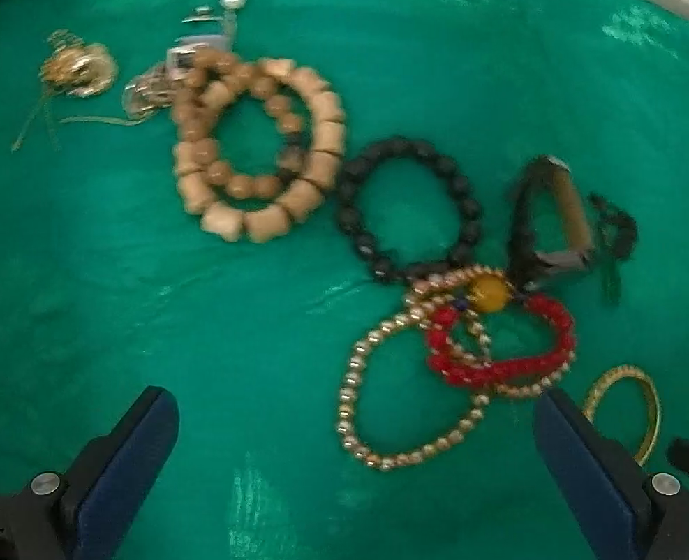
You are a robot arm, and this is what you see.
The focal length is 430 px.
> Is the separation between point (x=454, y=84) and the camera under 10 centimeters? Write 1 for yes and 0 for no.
0
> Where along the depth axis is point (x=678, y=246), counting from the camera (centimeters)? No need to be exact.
approximately 24 centimeters
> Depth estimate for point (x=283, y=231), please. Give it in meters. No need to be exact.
approximately 0.18 meters
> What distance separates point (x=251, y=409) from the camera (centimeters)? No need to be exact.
approximately 17 centimeters
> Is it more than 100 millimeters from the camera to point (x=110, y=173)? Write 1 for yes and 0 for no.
1
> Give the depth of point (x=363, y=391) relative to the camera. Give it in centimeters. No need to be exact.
approximately 18 centimeters
